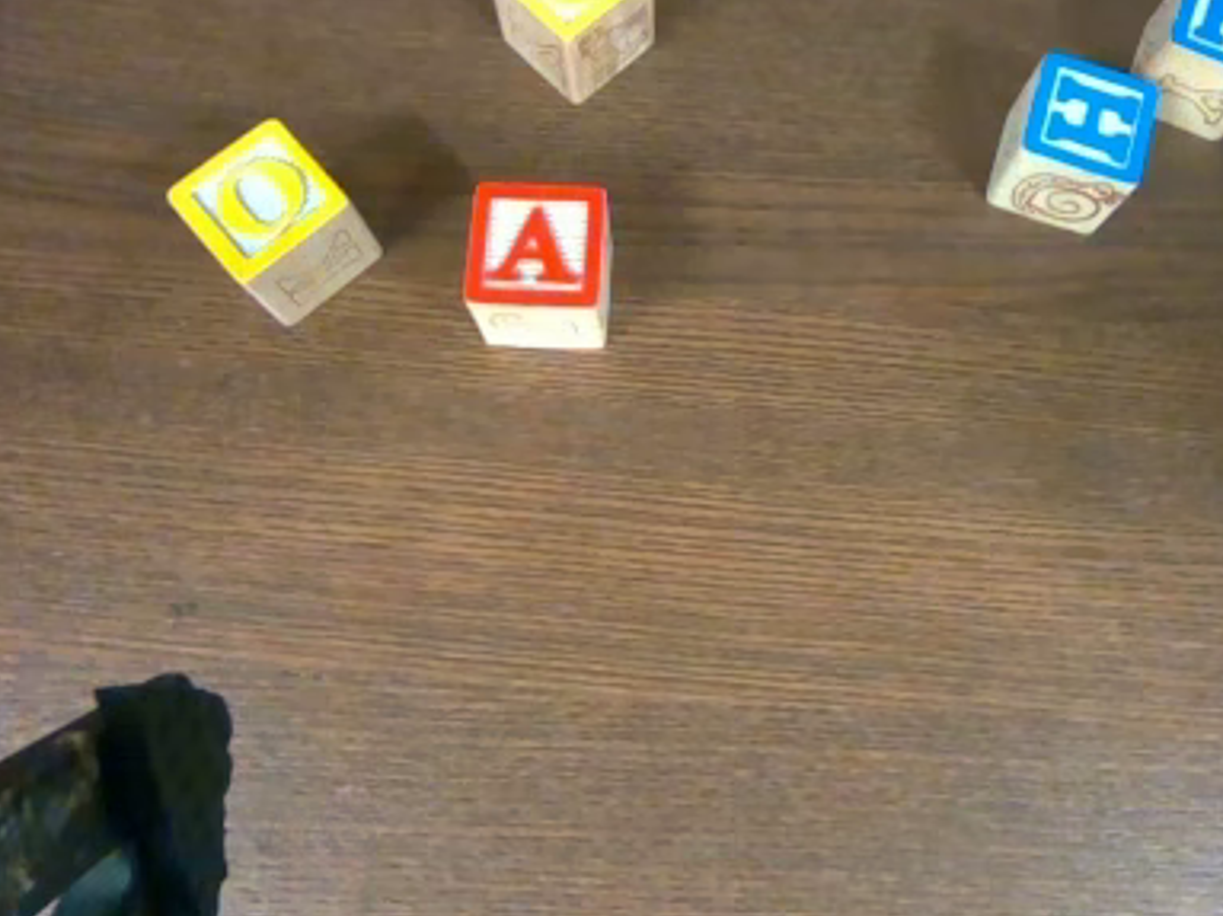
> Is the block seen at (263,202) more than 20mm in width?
yep
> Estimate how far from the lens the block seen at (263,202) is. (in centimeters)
23.5cm from the camera.
